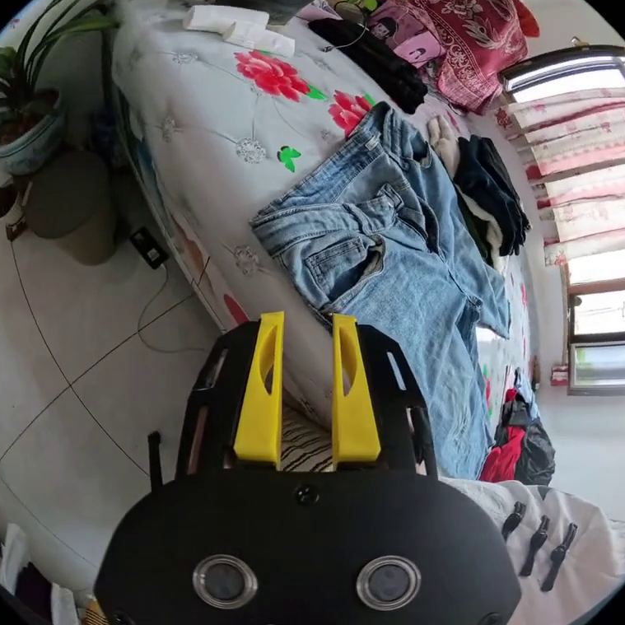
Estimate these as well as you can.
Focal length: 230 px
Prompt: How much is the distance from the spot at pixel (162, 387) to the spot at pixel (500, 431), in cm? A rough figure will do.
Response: Approximately 156cm.

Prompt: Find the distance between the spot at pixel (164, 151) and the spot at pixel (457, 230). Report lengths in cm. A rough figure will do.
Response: Approximately 66cm.

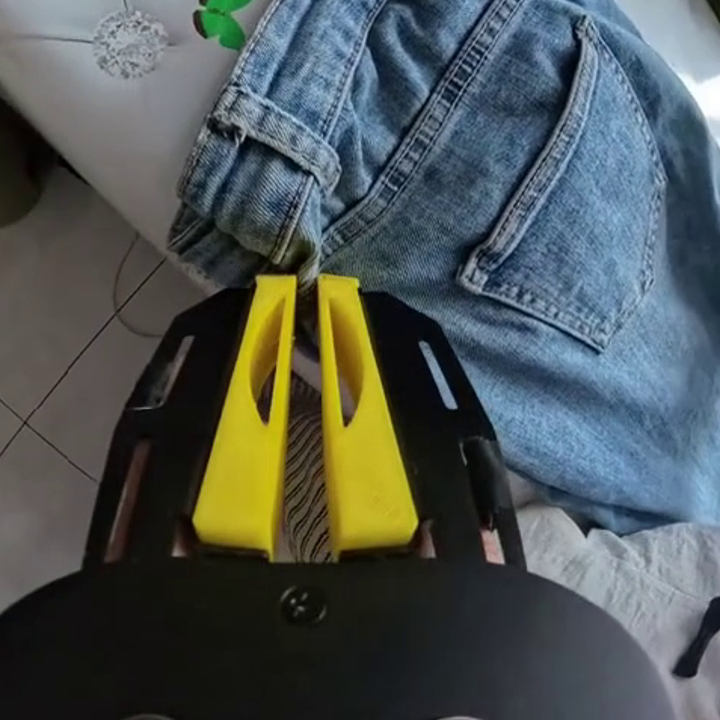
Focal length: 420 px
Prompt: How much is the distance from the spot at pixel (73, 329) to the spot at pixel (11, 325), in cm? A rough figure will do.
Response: Approximately 17cm.

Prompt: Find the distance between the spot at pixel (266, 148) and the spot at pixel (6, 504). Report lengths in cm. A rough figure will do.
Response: Approximately 127cm.

